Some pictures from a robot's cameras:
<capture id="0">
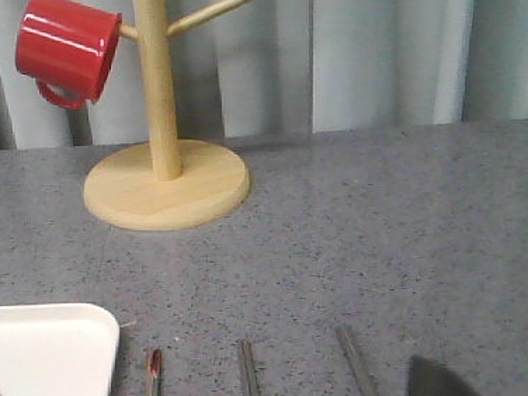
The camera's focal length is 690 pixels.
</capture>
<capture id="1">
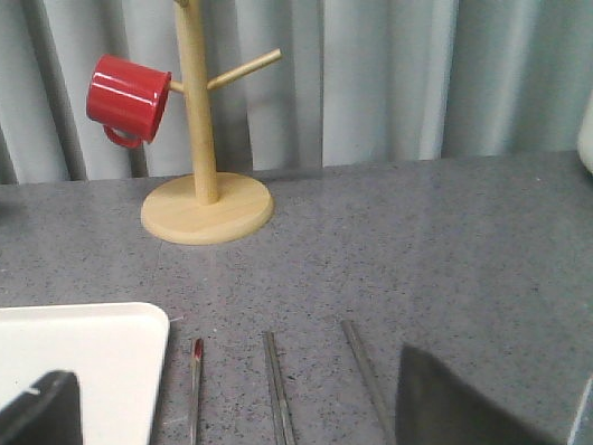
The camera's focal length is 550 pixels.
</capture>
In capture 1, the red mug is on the left.
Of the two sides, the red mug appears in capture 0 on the left.
